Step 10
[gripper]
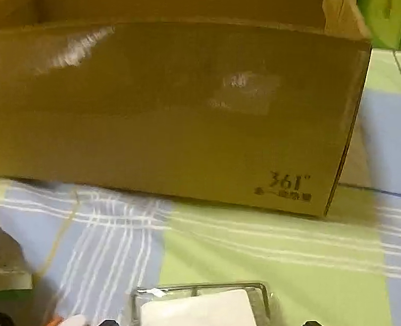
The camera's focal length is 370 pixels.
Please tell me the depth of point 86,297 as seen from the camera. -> 20.1 centimeters.
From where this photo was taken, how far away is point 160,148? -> 23.0 centimeters.
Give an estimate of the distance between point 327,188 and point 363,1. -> 34.4 centimeters.
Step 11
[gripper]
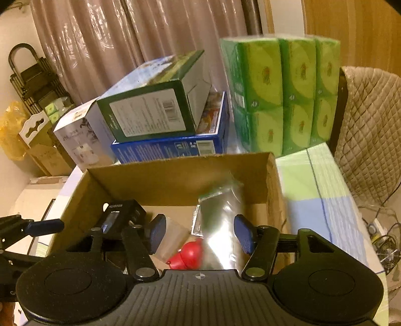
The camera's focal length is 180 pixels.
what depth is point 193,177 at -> 29.4 centimeters.
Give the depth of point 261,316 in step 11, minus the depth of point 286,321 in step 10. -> -15.1 centimeters.
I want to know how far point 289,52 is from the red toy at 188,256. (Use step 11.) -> 36.8 centimeters.
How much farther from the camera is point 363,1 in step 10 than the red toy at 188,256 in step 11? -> 18.0 centimeters.
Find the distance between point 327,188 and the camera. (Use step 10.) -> 22.5 centimeters.
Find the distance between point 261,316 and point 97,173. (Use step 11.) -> 34.8 centimeters.
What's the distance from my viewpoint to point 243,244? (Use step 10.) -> 23.0 centimeters.
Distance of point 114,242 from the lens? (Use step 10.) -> 23.3 centimeters.
